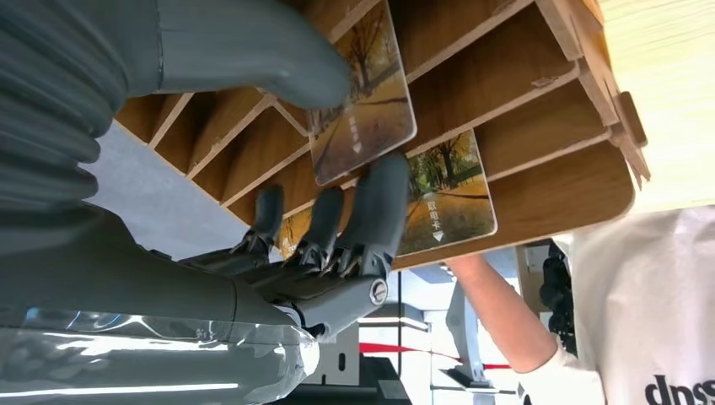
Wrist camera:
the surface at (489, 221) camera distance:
5.0 inches
